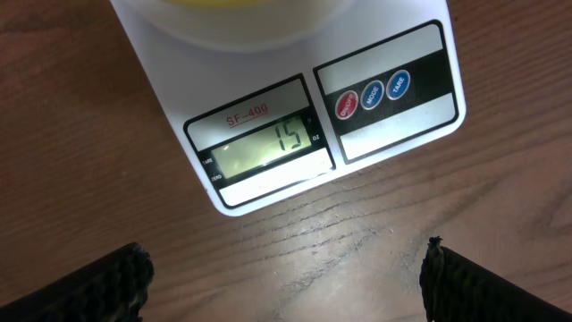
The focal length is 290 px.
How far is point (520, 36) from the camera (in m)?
0.17
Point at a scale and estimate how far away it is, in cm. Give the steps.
Location: (292, 108)
Edges: (163, 108), (465, 108)
Size in the image = 465 - 163 = 302 px
Actual size ≈ 16.2 cm
Depth = focal length · actual size / size in the image = 290 · 16.2 / 302 = 15.6 cm
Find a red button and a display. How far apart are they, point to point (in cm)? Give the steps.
Red button: at (349, 101), depth ≈ 15.3 cm
Display: at (282, 139), depth ≈ 15.7 cm
Difference in the image plane ≈ 4.0 cm
Depth difference = 15.7 - 15.3 = 0.4 cm
Total distance = √(difference in the image plane² + depth difference²) = √(4.0² + 0.4²) = 4.0 cm
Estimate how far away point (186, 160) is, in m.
0.18
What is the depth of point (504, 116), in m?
0.18
